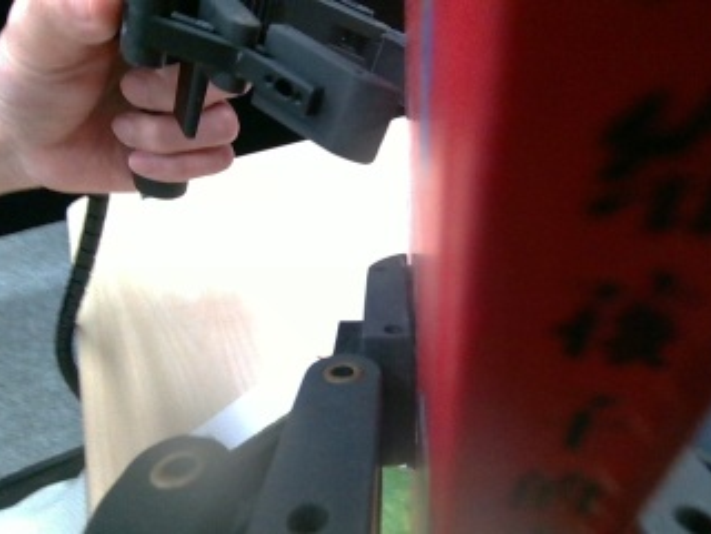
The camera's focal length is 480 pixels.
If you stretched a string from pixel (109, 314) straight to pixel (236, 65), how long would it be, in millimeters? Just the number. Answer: 260
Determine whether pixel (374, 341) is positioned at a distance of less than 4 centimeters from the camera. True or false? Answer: false
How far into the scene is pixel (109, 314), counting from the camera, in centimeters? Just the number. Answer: 34
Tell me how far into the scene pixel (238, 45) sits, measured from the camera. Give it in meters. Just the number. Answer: 0.14
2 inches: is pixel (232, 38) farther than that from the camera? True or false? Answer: true
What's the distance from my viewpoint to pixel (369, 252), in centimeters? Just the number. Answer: 38
